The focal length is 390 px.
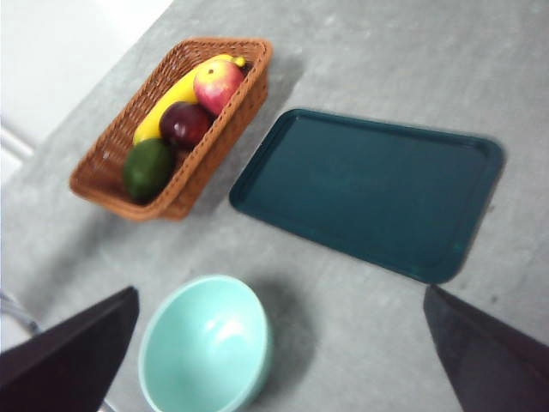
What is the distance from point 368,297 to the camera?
0.35m

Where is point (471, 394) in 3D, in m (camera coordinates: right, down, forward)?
(0.048, 0.048, 0.098)

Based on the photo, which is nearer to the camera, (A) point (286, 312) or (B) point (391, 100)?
(A) point (286, 312)

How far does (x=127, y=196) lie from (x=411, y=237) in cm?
37.6

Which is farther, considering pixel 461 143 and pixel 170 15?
pixel 170 15

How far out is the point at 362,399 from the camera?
30.8 centimetres

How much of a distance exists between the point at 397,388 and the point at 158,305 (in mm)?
264

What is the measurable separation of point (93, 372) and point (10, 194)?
28.23 inches

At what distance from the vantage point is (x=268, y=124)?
0.52 m

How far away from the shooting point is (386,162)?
16.33 inches

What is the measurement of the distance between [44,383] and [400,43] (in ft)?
1.75

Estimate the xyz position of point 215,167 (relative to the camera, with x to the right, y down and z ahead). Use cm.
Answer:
(-8.6, -4.9, 50.6)

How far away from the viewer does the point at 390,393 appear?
30.3cm

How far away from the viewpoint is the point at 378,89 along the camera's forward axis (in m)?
0.48

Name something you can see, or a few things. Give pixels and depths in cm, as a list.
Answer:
- wicker basket (111, 162): 55.2 cm
- teal bowl (206, 342): 38.0 cm
- grey table (386, 52): 50.8 cm
- red fruit (217, 81): 49.3 cm
- purple fruit (184, 124): 49.0 cm
- banana (171, 98): 54.2 cm

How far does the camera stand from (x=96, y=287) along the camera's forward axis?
1.577 feet

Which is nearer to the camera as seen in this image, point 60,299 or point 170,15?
point 60,299

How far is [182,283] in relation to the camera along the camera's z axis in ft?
1.43
